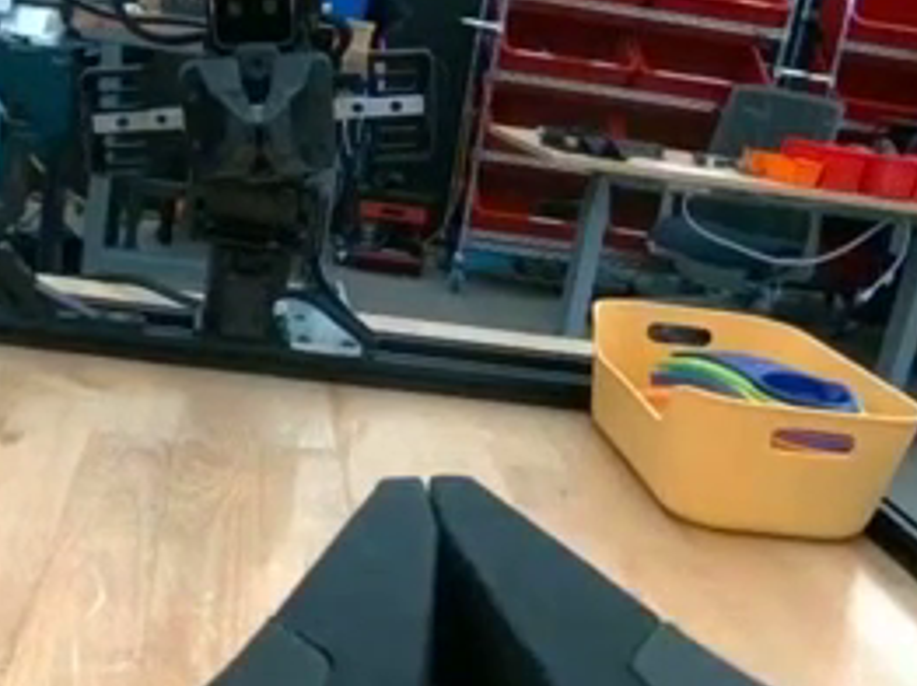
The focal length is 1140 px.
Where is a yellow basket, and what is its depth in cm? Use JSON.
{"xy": [750, 467], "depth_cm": 59.4}
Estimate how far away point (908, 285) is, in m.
3.60
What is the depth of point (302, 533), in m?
0.54
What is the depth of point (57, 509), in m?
0.53
